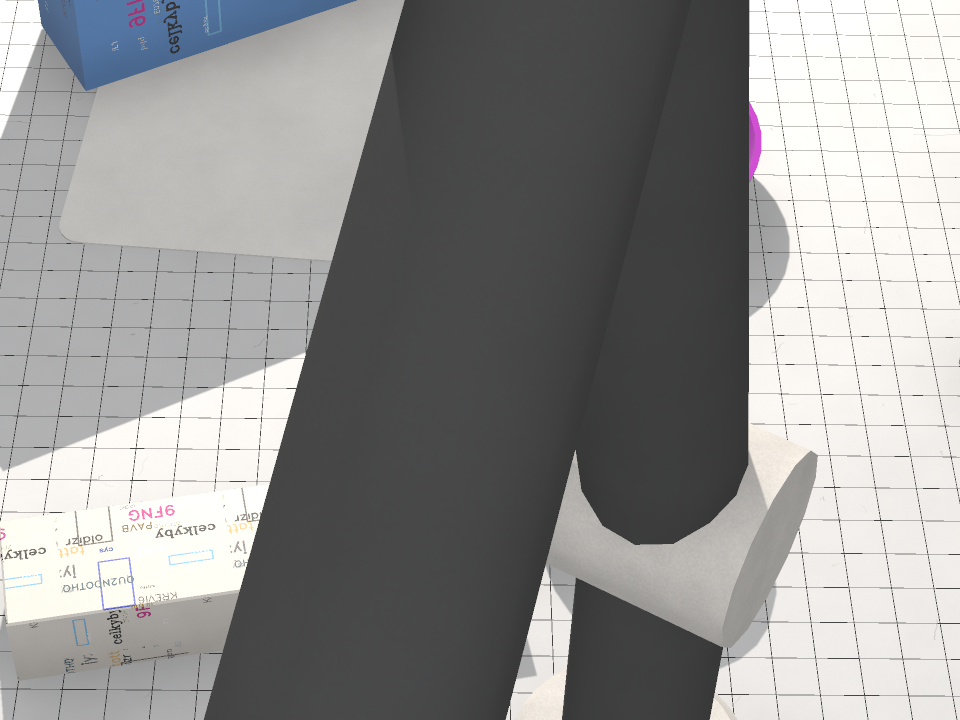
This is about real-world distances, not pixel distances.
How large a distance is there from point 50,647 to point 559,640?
19.1cm

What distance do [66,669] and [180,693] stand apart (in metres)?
0.04

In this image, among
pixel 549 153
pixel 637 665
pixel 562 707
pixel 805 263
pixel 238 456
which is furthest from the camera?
pixel 805 263

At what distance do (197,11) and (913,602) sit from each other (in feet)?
1.44

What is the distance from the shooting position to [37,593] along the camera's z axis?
2.740 ft

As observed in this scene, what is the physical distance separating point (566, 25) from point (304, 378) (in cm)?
7.5

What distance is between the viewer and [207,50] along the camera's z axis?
1.09 metres

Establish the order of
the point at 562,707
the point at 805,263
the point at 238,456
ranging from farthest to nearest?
the point at 805,263
the point at 238,456
the point at 562,707

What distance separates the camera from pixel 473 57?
0.38 metres

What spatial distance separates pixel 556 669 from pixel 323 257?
0.775 feet

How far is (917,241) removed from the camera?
3.354 feet

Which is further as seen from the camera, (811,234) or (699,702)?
(811,234)

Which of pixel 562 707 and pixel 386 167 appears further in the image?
pixel 562 707

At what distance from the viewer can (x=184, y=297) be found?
0.99 meters

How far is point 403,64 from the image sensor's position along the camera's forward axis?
1.294 feet

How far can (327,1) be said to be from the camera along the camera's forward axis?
1.11 metres

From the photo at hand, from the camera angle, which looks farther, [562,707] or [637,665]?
[562,707]

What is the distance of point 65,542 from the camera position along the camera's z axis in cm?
85.1

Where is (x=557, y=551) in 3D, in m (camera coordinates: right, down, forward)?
(0.023, 0.057, 0.683)

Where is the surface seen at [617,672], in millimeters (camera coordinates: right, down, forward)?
(44, 99, 723)

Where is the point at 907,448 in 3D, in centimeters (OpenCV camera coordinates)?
(17.6, 3.7, 94.1)

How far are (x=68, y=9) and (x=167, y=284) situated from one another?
14.8cm

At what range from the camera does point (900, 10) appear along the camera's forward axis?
1131mm
